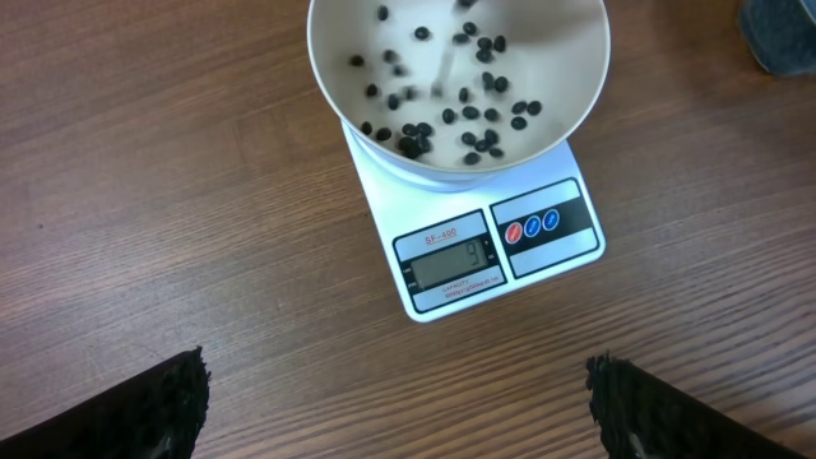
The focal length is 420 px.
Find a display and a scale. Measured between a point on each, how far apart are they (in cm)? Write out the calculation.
Display: at (457, 260), depth ≈ 28.9 cm
Scale: at (482, 240), depth ≈ 29.1 cm
Offset in the image plane ≈ 2.3 cm
Depth offset = 29.1 − 28.9 = 0.2 cm
Distance = √(offset in the image plane² + depth offset²) = √(2.3² + 0.2²) = 2.3 cm
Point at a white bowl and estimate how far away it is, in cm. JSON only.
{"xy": [553, 63], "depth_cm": 26.6}
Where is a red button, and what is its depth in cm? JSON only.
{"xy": [514, 230], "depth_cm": 29.3}
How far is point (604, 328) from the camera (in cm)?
30.3
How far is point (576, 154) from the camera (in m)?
0.33
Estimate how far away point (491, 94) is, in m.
0.29
